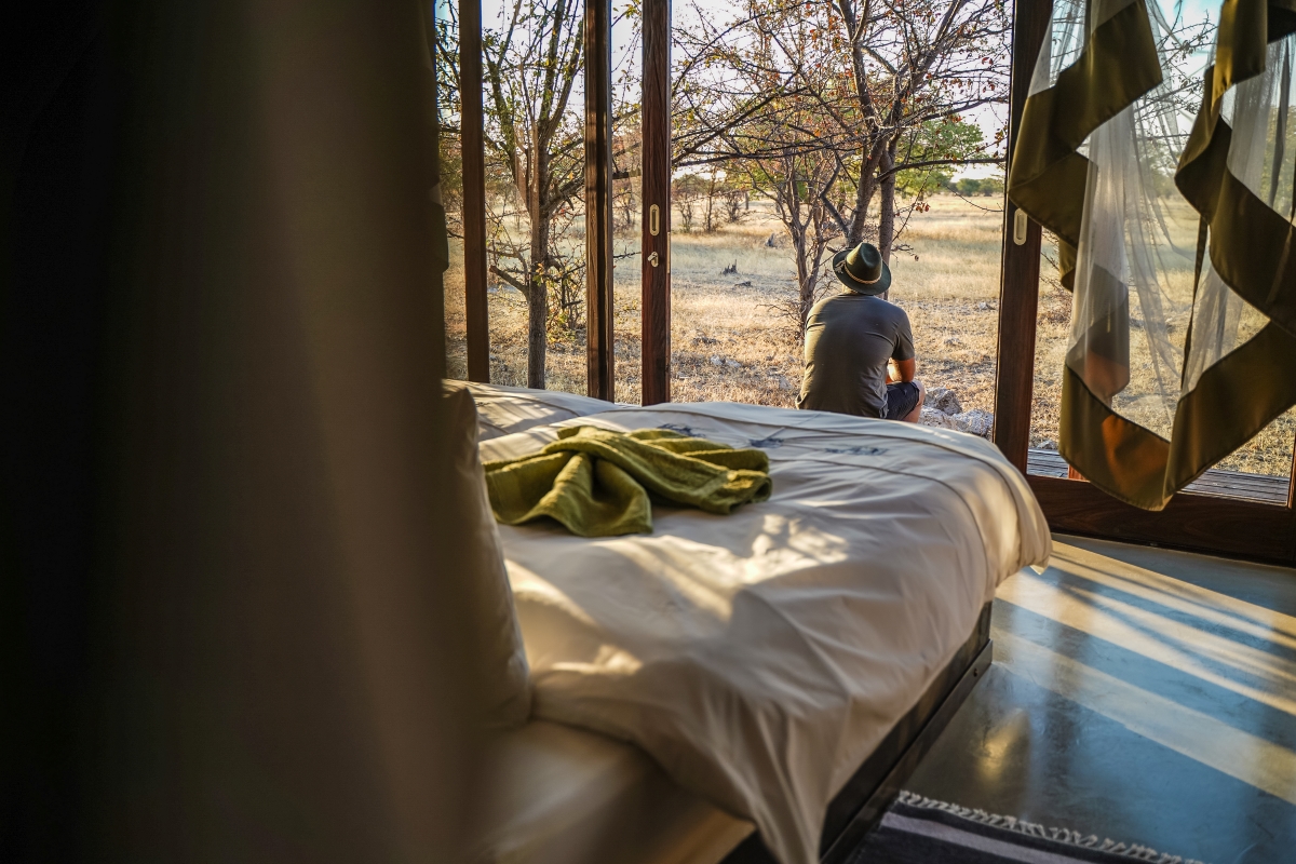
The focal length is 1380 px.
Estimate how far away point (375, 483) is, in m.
1.838
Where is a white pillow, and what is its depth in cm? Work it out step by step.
Position in the image: (487, 577)
Edges: (459, 390), (513, 725)
Apparent span = sqrt((513 - 459)^2 + (725 - 390)^2) = 339 px
Physical span: about 56.7 cm
Depth = focal length * physical span / apparent span = 1380 * 56.7 / 339 = 230.8 cm
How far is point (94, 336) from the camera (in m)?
1.865
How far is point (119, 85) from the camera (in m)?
1.844
